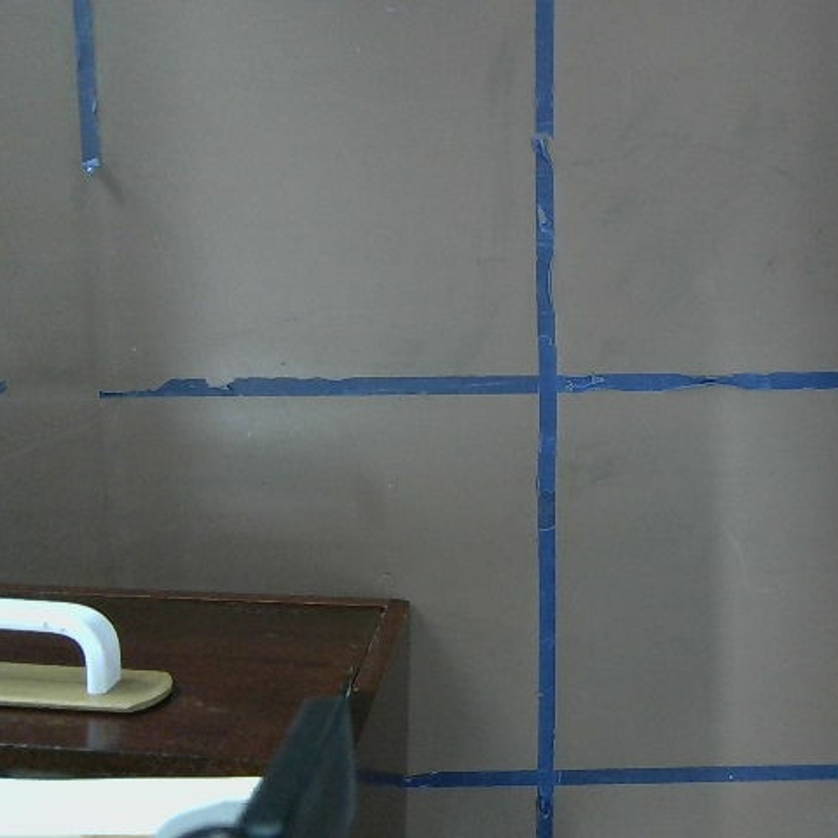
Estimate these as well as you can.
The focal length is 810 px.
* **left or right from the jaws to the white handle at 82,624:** left
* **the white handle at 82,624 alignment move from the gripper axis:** 183 millimeters left; 33 millimeters down
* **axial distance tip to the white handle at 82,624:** 145 millimeters
